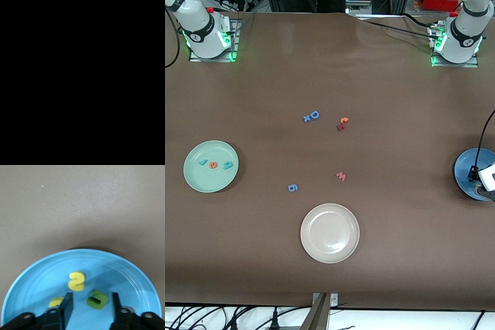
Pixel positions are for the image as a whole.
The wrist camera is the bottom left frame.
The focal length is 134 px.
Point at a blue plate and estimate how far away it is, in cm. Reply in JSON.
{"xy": [133, 275], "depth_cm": 16.5}
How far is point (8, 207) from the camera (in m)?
0.159
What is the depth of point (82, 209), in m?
0.163
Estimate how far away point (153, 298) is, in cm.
16.7
